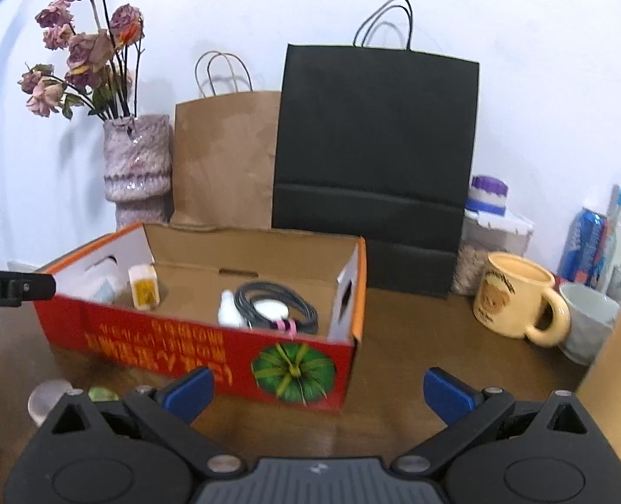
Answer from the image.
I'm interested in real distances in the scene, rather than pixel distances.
straight-line distance point (148, 213) to point (431, 140): 46.7 centimeters
distance from camera to point (148, 213): 52.1 centimeters
camera depth of point (314, 207): 42.5 centimeters
lens-to-point (350, 183) distance: 40.7 centimeters
farther from lens, point (489, 173) or point (458, 192): Point (489, 173)
point (445, 279) distance from lens: 40.8 centimeters
measured depth of point (431, 140): 36.2 centimeters
